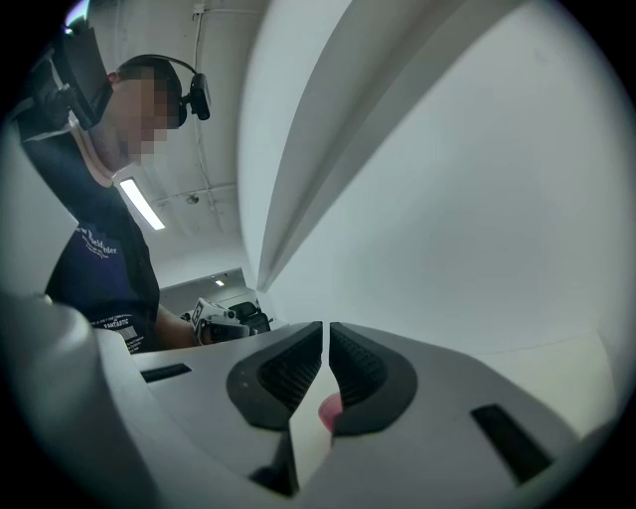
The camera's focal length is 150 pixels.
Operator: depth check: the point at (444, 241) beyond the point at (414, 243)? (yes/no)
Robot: No
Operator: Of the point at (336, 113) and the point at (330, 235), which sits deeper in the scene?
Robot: The point at (330, 235).
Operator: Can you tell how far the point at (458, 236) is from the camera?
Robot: I'd say 0.23 m.
